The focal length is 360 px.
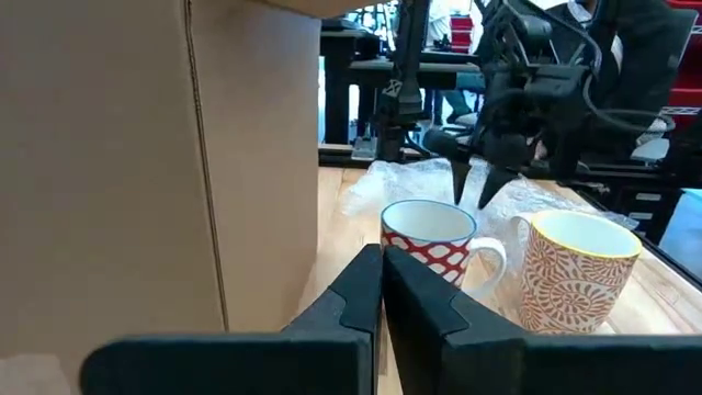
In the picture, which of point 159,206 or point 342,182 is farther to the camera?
point 342,182

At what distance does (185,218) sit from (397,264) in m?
0.11

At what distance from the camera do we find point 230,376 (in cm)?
3.5

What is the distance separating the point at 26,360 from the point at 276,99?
0.694 ft

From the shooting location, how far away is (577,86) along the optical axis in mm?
423

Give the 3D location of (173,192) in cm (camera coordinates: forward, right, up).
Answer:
(15.1, -7.7, 0.3)

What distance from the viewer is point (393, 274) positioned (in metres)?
0.09

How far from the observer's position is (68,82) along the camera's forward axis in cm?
13.4

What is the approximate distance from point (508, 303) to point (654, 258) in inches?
10.11

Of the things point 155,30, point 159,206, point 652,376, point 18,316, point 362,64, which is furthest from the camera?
point 362,64

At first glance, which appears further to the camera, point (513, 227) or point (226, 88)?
point (513, 227)

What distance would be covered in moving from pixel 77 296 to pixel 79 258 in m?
0.03

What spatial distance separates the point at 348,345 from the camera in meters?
0.03

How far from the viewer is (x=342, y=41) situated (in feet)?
3.11

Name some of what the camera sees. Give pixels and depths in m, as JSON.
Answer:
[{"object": "red-patterned mug", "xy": [431, 247], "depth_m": 0.289}]

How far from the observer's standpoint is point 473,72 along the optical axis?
39.26 inches

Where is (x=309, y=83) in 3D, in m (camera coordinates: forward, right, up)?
(0.335, -0.042, 0.109)

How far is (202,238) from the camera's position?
160 mm
